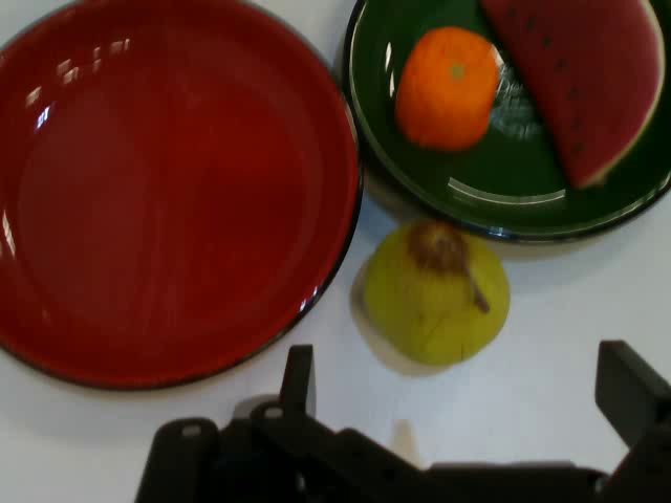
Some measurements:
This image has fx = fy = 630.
estimated depth of point (421, 356):
33.4 centimetres
measured depth of the red plate at (168, 188):
39.4 centimetres
point (330, 247) to the pear at (435, 292) dist:
7.6 centimetres
